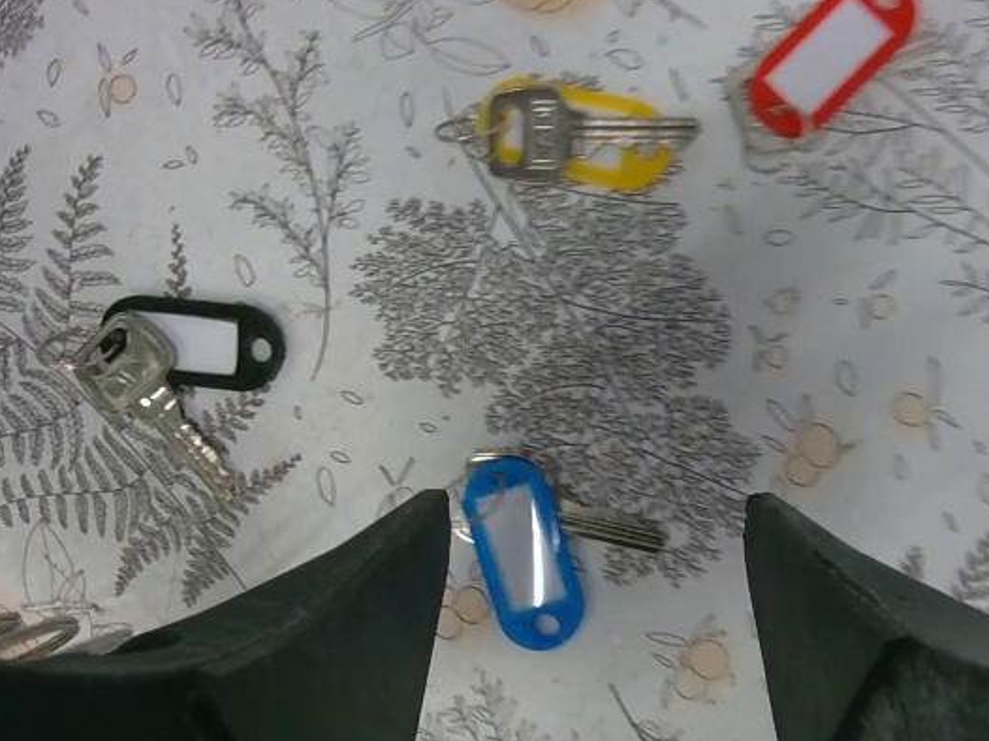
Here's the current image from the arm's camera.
Input: Would sliding the red tag near (837,49) rightward in the image start closing the horizontal gap to the grey key near (123,365)?
Output: no
Input: To start with the leftmost of the two items in the image, which should the arm pick up, the red tag near (837,49) or the grey key near (123,365)?
Output: the grey key
